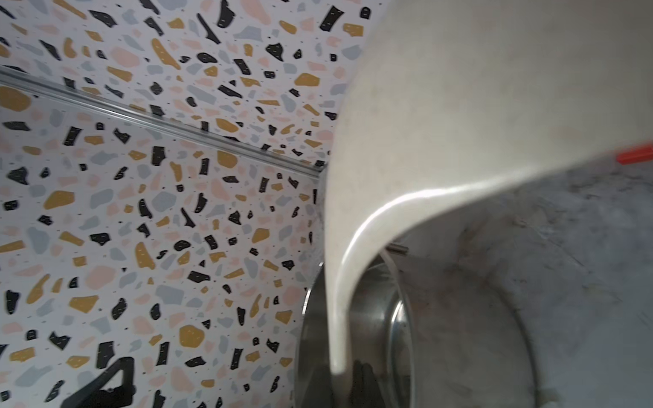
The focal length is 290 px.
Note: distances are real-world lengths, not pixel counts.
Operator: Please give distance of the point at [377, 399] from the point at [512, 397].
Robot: 10.2 inches.
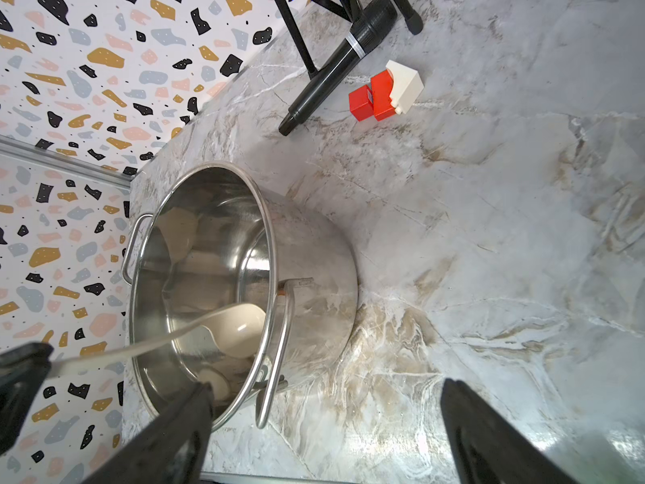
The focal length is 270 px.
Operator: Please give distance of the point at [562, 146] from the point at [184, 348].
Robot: 19.3 inches.
